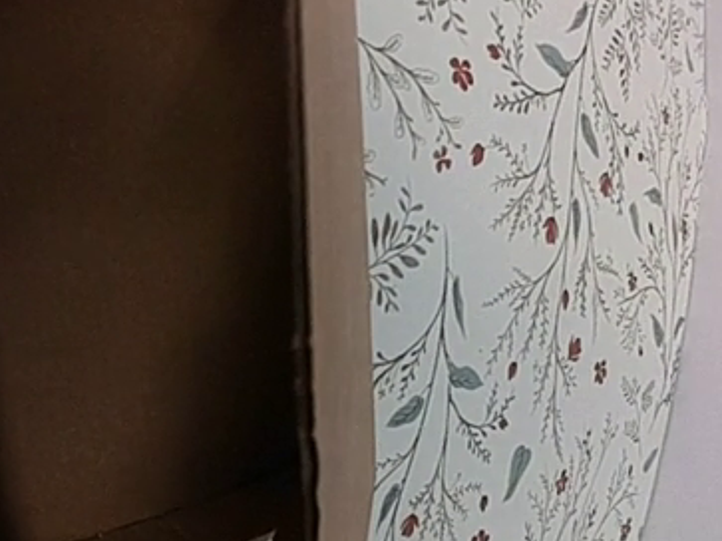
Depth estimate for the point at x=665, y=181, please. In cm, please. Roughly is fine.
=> Close to 48 cm.
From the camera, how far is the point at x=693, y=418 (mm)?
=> Estimated at 486 mm.
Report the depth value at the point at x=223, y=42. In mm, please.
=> The camera is 211 mm from the point at x=223, y=42.
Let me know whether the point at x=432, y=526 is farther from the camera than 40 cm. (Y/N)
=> N.
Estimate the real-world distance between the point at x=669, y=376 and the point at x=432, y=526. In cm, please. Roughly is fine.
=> About 28 cm, straight-line.
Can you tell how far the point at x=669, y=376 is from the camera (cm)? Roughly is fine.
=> Its depth is about 49 cm.
